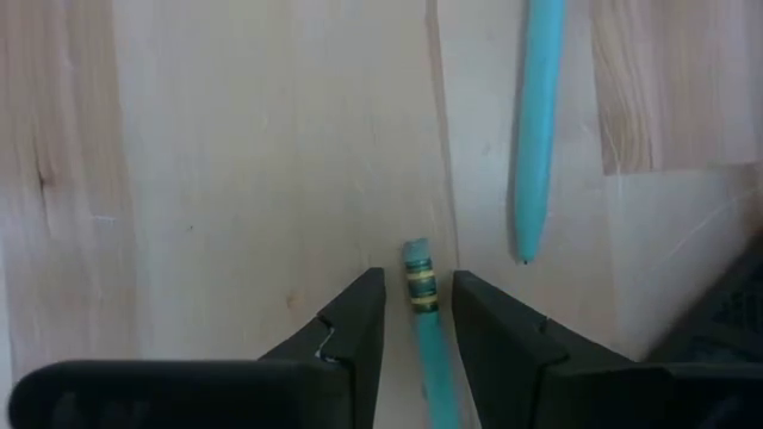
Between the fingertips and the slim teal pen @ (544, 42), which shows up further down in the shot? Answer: the fingertips
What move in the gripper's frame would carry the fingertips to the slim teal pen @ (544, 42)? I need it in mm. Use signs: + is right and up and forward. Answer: (36, 64, 26)
